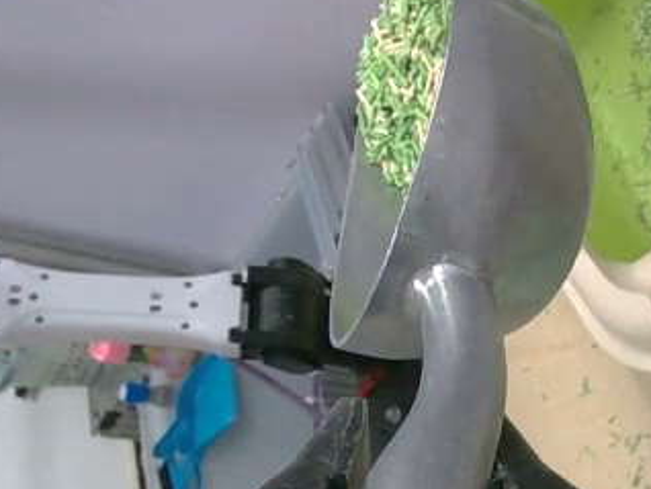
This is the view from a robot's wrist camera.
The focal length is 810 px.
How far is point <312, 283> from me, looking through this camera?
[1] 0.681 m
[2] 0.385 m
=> [1]
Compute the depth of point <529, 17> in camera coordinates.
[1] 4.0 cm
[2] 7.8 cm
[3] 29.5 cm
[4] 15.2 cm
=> [4]
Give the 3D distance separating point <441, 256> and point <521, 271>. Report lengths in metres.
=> 0.017 m
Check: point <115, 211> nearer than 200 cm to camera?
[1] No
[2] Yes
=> [2]
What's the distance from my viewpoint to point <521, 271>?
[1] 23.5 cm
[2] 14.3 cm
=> [2]
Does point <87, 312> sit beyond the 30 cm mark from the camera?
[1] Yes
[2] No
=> [1]
